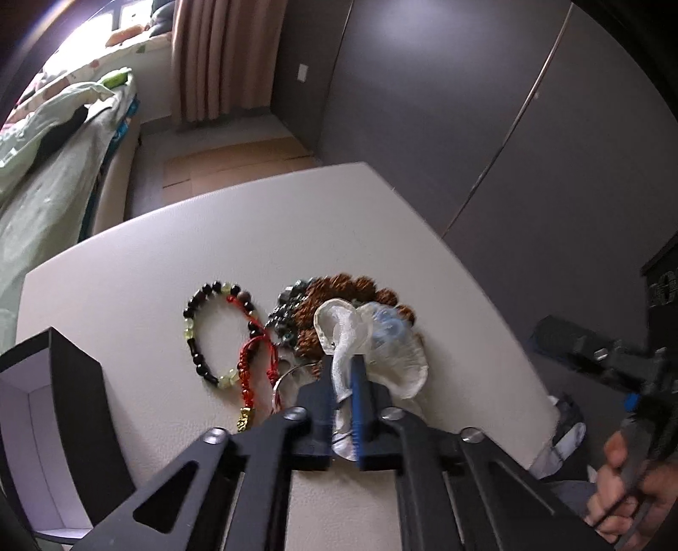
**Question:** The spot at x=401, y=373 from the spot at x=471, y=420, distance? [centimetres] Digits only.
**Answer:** 7.9

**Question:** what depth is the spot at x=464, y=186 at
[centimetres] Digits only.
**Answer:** 52.8

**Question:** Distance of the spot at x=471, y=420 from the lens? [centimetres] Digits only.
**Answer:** 15.4

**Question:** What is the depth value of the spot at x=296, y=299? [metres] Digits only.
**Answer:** 0.165

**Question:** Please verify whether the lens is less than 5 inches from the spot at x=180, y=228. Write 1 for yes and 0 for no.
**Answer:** 0

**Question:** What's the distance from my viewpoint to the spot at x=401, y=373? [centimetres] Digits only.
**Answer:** 13.5

